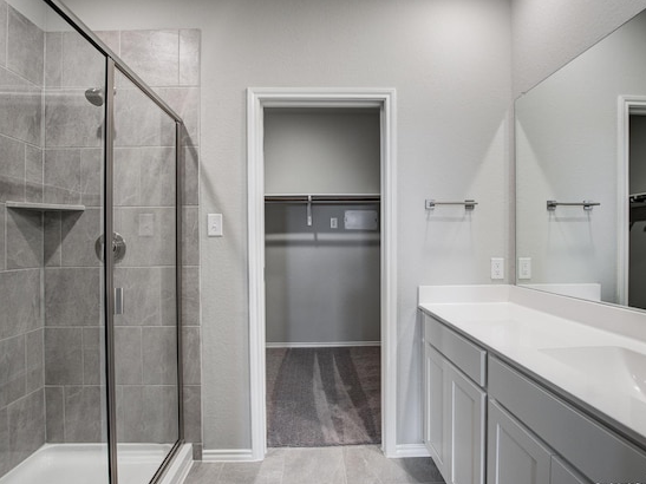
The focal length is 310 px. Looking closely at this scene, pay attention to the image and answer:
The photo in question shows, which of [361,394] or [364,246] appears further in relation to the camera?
[364,246]

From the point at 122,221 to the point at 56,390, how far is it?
84cm

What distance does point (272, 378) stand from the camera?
283 cm

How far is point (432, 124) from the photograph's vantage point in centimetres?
180

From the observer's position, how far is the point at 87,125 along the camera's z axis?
1.32 m

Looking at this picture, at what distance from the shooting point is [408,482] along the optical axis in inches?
63.7

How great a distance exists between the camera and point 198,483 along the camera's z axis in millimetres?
1626

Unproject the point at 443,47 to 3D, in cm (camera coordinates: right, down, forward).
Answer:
(69, -111, 179)

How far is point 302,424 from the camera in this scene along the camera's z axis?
6.93 feet

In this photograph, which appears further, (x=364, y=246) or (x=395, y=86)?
(x=364, y=246)

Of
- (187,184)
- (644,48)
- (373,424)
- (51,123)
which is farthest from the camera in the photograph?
(373,424)

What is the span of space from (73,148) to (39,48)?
1.42ft

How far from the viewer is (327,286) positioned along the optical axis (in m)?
3.58

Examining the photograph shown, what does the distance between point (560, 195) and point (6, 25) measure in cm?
254

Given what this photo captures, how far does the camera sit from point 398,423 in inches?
71.7

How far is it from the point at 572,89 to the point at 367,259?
240cm

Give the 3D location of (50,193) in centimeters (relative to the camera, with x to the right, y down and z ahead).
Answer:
(-122, -22, 139)

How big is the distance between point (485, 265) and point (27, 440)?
7.99 ft

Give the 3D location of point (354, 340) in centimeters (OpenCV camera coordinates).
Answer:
(36, 113, 361)

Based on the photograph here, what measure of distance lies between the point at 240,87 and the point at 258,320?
132cm

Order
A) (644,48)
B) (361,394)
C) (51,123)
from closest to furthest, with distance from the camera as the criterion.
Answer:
(644,48), (51,123), (361,394)

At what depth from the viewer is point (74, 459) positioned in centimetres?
138

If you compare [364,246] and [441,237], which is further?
[364,246]
